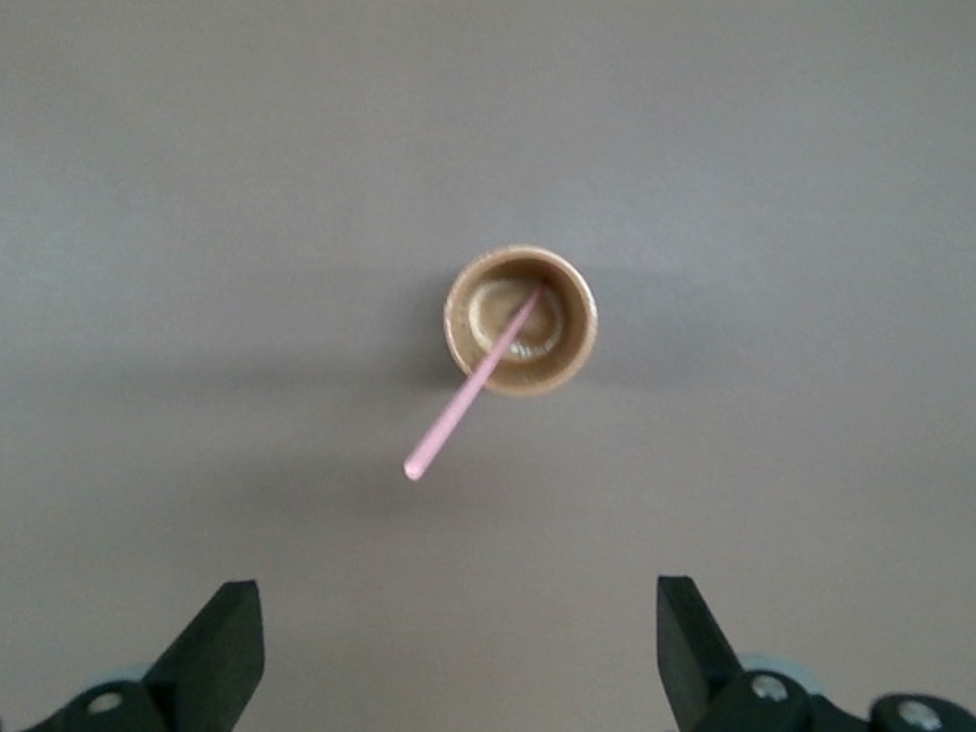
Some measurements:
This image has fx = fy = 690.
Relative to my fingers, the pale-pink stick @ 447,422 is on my left.
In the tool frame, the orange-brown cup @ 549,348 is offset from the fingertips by 41 millimetres to the right, 24 millimetres up and 273 millimetres forward.
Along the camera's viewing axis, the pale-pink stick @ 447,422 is 322 millimetres out.
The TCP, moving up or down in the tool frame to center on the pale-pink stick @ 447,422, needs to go 3 millimetres up.
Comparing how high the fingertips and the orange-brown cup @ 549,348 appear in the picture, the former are lower.
